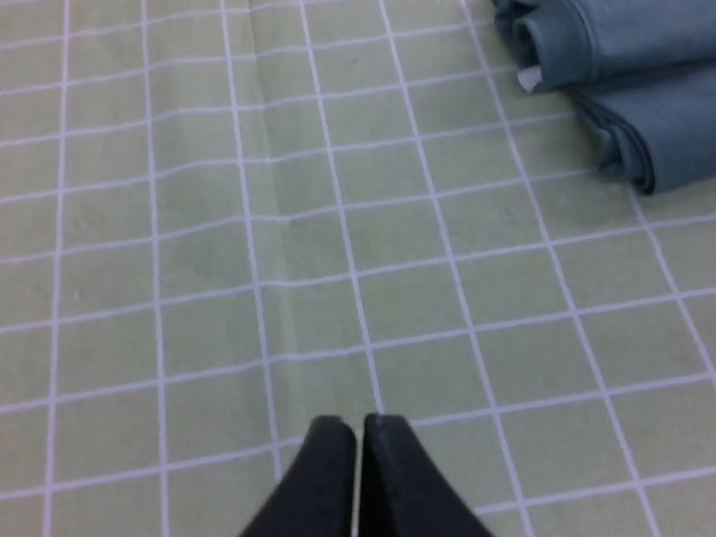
1. Estimate the camera's range to point (x=102, y=294).
Its depth is about 14.5 in.
2. I want to know how far point (x=547, y=158) is from the camera.
I'd say 15.9 in.
3. Quick one: depth of point (x=480, y=132)?
It's about 16.3 in away.
4. Let me know the depth of point (x=115, y=139).
Roughly 16.6 in.
